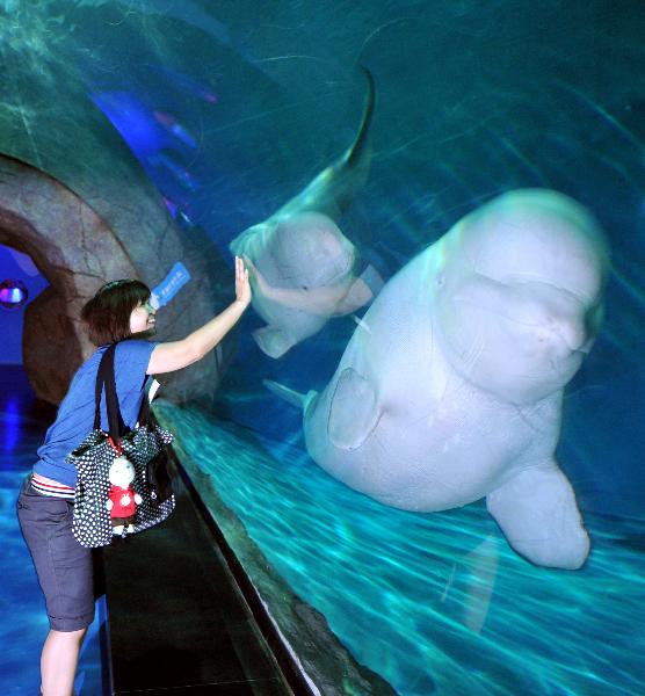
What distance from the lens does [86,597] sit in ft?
7.77

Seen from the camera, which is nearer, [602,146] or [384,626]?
[602,146]

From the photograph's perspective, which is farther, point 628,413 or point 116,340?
point 116,340

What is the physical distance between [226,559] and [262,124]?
108 inches

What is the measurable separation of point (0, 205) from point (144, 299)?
5.87 metres

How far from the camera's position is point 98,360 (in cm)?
231

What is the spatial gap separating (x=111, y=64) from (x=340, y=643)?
7.15m

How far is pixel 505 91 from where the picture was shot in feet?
5.93

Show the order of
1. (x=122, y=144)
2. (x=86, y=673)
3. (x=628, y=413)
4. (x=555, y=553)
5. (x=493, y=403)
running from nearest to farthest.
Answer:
1. (x=628, y=413)
2. (x=555, y=553)
3. (x=493, y=403)
4. (x=86, y=673)
5. (x=122, y=144)

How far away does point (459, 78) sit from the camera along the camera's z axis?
2035 mm

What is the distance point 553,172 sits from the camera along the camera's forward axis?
5.10 feet

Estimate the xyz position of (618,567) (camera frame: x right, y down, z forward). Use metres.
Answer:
(0.67, 0.49, 1.44)

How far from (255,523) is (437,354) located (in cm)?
228

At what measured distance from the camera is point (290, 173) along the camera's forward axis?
12.6ft

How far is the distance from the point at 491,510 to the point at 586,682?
63cm

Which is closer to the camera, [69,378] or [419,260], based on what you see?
[419,260]

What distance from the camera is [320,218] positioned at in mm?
3141

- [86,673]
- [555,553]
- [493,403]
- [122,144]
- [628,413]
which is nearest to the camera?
[628,413]

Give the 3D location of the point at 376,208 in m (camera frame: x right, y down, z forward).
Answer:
(0.21, -0.54, 2.47)

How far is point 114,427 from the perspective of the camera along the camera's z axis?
2.26 metres

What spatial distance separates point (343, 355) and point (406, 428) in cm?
52

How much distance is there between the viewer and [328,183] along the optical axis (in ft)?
10.1

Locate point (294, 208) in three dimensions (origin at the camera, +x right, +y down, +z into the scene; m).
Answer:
(-0.16, -0.80, 3.65)
